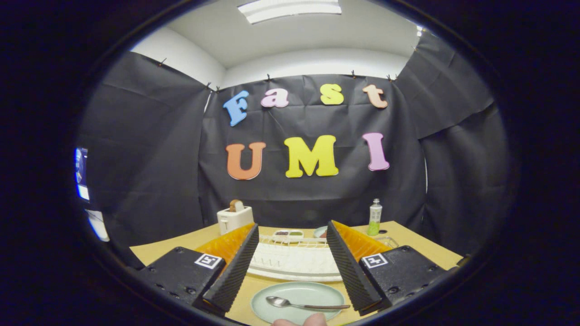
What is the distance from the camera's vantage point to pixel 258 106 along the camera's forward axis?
1.060 metres

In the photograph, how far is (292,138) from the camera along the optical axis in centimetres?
99.4

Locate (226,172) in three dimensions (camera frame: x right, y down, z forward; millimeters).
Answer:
(-512, 49, 1020)

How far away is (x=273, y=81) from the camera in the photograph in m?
1.098

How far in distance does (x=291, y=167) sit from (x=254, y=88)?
89.6 cm

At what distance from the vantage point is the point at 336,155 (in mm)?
938

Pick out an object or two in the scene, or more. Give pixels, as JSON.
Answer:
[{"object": "table", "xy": [408, 237]}]

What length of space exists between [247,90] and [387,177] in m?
1.402

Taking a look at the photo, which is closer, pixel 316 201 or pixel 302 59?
pixel 316 201

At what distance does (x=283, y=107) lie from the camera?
1032 mm

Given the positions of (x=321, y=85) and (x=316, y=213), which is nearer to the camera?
(x=316, y=213)

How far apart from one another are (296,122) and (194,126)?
0.845 meters

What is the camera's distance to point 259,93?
108.2 cm

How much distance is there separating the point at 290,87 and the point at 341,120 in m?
0.552

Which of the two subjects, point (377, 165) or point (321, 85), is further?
point (321, 85)

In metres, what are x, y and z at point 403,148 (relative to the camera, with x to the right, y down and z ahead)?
(0.810, -0.153, 0.855)

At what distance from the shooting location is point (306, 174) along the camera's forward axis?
94.6 cm

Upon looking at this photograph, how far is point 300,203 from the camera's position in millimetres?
920
